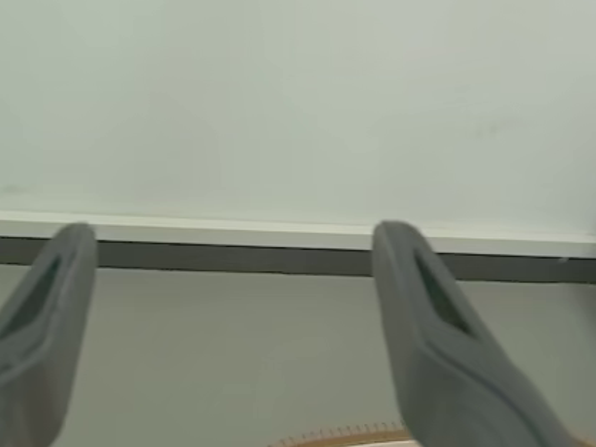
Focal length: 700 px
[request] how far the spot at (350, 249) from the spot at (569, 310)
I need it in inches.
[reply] 11.0 inches.
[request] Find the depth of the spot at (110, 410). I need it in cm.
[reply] 63.5 centimetres.
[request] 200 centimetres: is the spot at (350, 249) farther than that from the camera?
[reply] No.
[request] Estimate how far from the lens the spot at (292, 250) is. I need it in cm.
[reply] 80.7 centimetres.
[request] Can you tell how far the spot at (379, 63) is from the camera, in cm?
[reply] 68.9 centimetres.
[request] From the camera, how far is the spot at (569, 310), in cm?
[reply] 87.2 centimetres.
